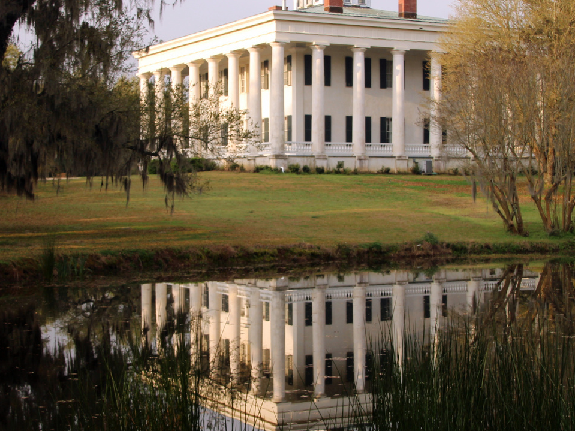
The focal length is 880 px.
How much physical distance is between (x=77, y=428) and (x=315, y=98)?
4563cm

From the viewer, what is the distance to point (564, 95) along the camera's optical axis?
83.1ft

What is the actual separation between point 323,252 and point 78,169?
22.5 feet

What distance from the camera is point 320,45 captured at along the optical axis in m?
51.7

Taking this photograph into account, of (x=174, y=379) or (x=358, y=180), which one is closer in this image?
(x=174, y=379)

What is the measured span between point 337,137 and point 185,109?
102 ft

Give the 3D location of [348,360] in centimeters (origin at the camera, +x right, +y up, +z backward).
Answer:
(84, -201, -1218)

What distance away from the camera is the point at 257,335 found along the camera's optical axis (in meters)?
14.3

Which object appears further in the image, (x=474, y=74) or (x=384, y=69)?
(x=384, y=69)

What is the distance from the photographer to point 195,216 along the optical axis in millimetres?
30560

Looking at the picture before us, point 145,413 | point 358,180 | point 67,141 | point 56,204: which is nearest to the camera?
point 145,413

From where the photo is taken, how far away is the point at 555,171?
86.4 feet

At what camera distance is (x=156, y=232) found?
85.2 ft

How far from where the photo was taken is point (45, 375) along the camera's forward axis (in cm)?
1116

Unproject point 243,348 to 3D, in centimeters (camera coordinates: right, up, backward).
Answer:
(-66, -199, -1313)

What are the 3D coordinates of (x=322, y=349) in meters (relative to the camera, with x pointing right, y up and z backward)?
(0.53, -2.01, -13.12)

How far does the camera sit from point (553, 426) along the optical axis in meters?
6.25

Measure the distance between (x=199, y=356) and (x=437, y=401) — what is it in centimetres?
245

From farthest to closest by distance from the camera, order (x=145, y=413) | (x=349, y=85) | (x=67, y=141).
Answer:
1. (x=349, y=85)
2. (x=67, y=141)
3. (x=145, y=413)

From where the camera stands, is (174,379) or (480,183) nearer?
(174,379)

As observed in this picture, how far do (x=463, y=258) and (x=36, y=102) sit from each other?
12.3m

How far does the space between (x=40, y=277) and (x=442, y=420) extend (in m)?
15.0

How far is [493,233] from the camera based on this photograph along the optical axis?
27.8 meters
